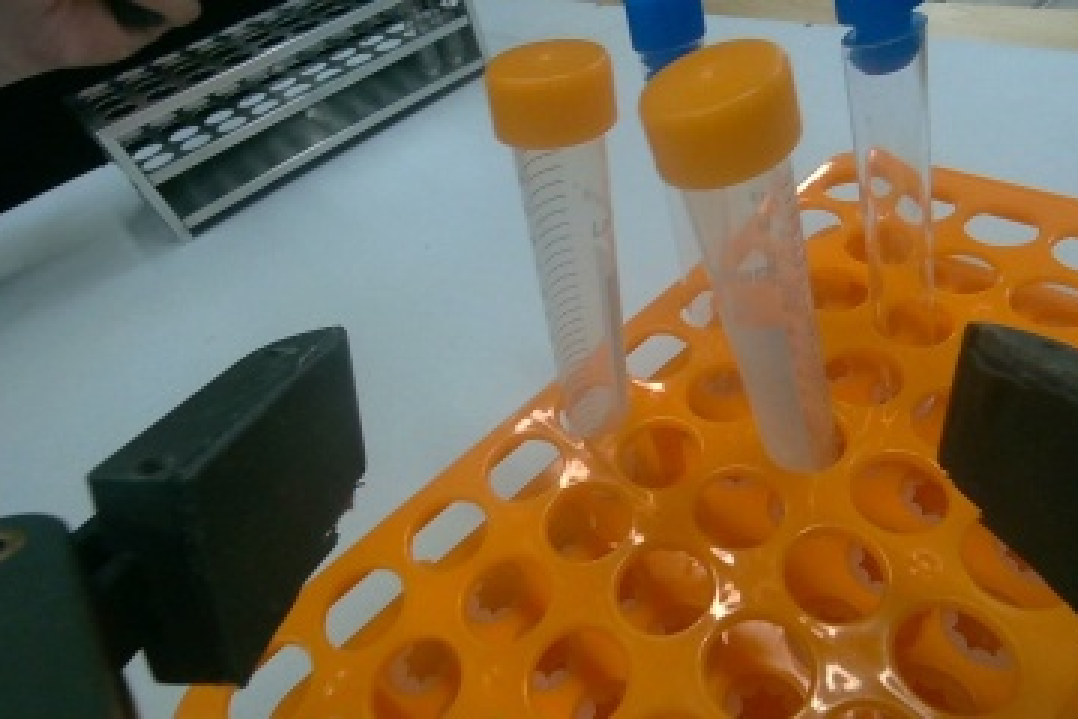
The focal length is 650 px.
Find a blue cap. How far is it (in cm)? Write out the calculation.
Pixel: (654, 31)
Opposite edges: (633, 35), (702, 35)
Apparent size = 702 − 633 = 69 px
Physical size ≈ 1.4 cm
Distance = focal length × physical size ÷ apparent size = 650 × 1.4 ÷ 69 = 13.2 cm
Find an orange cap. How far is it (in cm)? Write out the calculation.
Pixel: (717, 100)
Opposite edges: (649, 133), (794, 96)
Apparent size = √((794 − 649)² + (133 − 96)²) = 150 px
Physical size ≈ 1.9 cm
Distance = focal length × physical size ÷ apparent size = 650 × 1.9 ÷ 150 = 8.2 cm
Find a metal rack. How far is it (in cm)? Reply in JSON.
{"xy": [211, 121], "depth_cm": 38.9}
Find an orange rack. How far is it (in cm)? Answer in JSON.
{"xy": [642, 576], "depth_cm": 13.2}
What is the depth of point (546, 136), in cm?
10.4
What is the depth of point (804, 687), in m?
0.109
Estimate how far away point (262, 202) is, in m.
0.406
